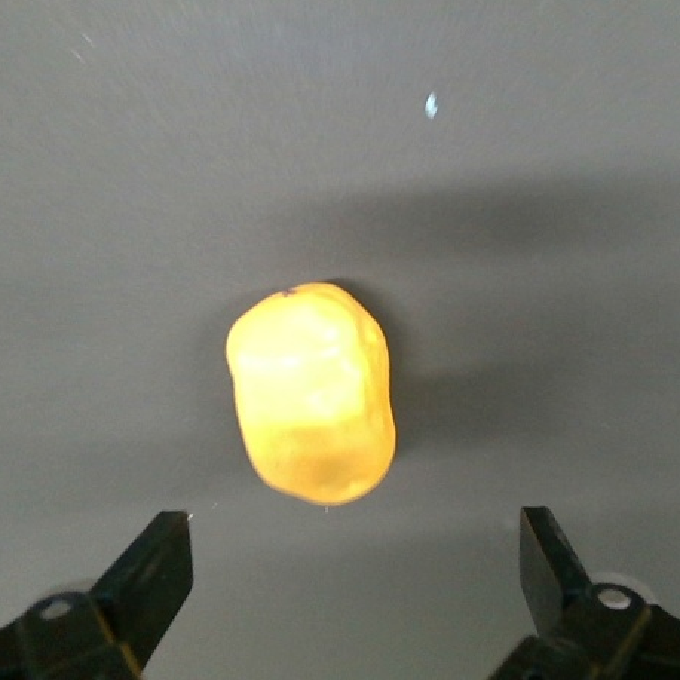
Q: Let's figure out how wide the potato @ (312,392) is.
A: The potato @ (312,392): about 0.06 m.
